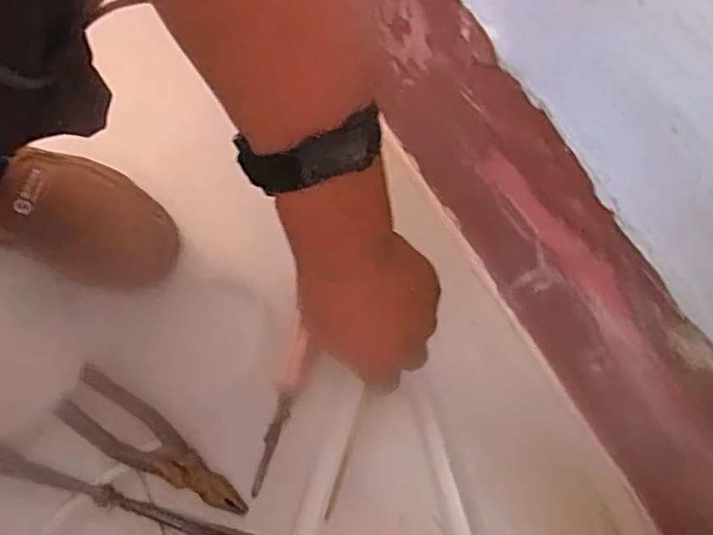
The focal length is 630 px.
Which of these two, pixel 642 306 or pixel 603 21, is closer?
pixel 603 21

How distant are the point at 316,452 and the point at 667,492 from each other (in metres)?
0.247

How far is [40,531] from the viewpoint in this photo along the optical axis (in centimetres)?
46.7

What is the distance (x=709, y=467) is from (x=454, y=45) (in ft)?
0.929

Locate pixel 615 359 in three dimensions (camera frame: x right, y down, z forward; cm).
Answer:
(16.1, 5.8, 40.3)

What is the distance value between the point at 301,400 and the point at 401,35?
286 mm

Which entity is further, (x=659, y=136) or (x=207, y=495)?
(x=207, y=495)

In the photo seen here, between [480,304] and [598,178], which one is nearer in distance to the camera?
[598,178]

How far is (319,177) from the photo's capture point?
302mm

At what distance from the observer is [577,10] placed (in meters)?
0.266

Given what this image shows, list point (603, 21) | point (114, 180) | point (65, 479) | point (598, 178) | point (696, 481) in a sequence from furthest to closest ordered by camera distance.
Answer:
point (114, 180) > point (65, 479) > point (696, 481) > point (598, 178) > point (603, 21)

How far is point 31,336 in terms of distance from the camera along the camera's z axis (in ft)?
1.647

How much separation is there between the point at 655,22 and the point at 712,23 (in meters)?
0.026

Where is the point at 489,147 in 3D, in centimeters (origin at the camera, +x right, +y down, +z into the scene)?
(8.7, -7.8, 41.7)

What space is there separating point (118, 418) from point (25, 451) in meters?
0.077

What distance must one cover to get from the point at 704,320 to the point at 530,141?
0.132 meters

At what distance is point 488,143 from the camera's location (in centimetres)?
41.6

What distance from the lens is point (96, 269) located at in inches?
20.08

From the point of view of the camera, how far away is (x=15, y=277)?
509mm

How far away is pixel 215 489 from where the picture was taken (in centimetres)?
48.0

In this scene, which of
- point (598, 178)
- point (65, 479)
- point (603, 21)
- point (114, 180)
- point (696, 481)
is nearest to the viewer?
point (603, 21)

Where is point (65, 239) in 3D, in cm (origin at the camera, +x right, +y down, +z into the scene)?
(-23.8, -2.3, 50.0)

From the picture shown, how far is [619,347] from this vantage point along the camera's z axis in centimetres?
39.0
